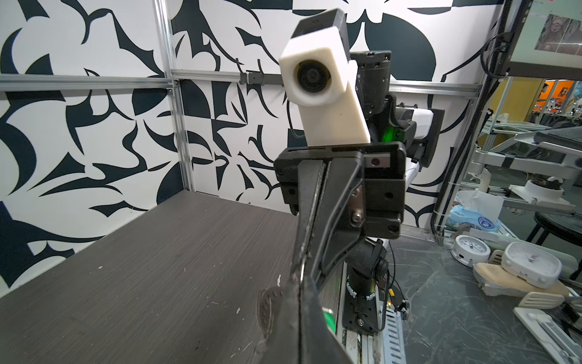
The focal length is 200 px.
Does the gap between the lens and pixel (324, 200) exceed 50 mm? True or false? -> True
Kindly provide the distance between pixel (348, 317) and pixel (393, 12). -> 725 mm
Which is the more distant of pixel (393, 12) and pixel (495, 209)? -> Pixel (495, 209)
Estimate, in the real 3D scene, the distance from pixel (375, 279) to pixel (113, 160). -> 826 mm
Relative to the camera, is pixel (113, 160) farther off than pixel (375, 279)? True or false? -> True
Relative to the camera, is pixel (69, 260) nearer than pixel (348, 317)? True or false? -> False
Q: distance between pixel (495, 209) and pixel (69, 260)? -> 1275 mm
